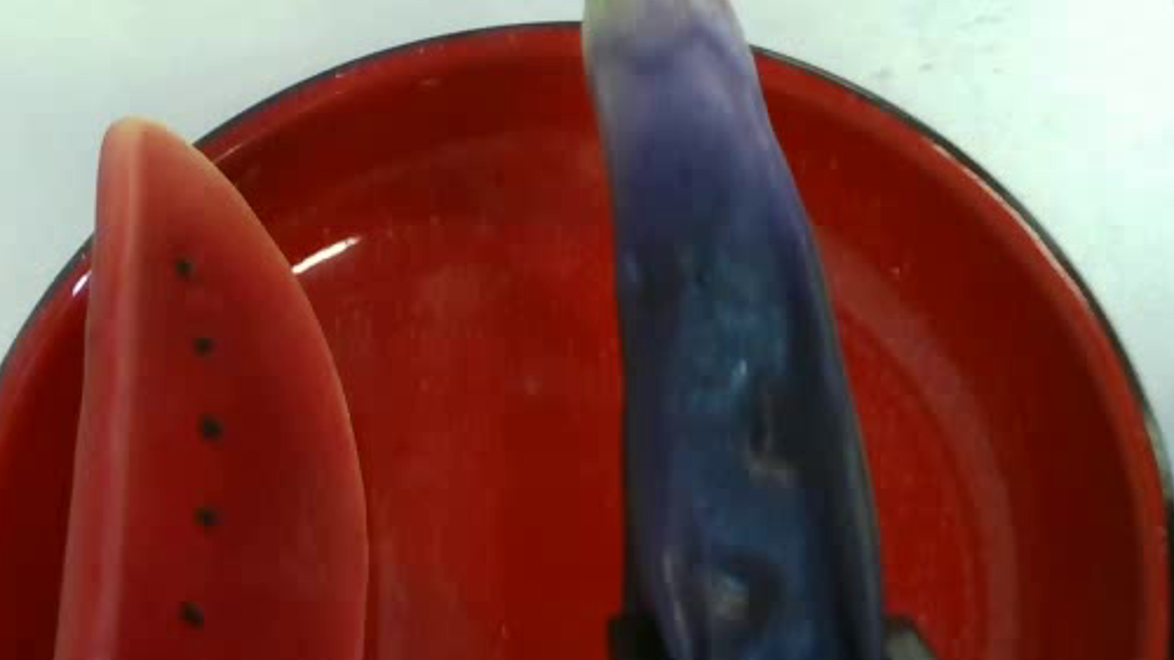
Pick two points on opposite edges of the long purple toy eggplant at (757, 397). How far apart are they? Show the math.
Real size ≈ 2.6 cm
Opposite edges: (629, 407), (849, 391)
Size in pixels = √((849 − 629)² + (407 − 391)²) = 221 px
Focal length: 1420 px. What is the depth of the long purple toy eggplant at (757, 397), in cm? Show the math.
Distance = focal length × real size / size in pixels = 1420 × 2.6 / 221 = 16.7 cm
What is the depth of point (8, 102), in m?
0.377
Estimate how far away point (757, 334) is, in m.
0.168
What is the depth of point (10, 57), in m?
0.381
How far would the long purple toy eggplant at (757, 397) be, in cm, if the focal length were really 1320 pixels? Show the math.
Distance = focal length × real size / size in pixels = 1320 × 2.6 / 221 = 15.5 cm
